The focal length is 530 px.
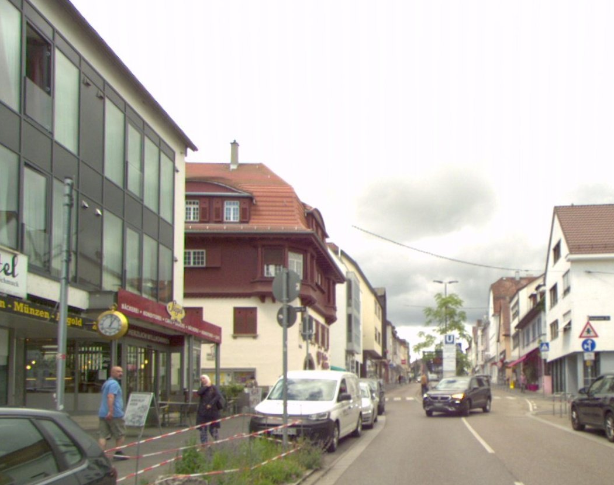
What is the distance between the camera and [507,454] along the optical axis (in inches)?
410

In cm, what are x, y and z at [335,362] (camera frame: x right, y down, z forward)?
(261, 980, 4424)

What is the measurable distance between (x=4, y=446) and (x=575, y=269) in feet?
109

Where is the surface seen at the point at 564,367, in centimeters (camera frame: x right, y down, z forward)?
(1758, 795, 3292)

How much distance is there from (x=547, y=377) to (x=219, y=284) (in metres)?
27.1

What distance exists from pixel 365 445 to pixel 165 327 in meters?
8.95

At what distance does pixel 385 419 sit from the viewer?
20.2 meters

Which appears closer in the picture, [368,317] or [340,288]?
[340,288]

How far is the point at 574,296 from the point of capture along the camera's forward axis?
3059 cm

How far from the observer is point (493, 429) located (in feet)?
51.7

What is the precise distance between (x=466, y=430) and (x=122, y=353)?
11228 millimetres

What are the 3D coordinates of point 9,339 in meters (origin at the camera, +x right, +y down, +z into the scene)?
(-6.88, 2.45, 14.42)

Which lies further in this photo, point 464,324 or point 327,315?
point 327,315

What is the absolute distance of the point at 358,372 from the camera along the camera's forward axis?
165ft

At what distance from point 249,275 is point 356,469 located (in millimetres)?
22313

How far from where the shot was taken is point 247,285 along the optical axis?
3095cm

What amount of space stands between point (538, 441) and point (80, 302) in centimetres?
1306

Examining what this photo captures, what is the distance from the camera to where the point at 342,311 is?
45.3m

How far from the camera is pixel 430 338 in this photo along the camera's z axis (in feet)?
109

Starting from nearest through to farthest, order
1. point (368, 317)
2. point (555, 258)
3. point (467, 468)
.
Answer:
point (467, 468) → point (555, 258) → point (368, 317)

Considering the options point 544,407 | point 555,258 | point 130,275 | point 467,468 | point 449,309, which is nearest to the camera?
point 467,468

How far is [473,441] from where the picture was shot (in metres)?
12.8

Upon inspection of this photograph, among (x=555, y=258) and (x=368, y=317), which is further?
(x=368, y=317)
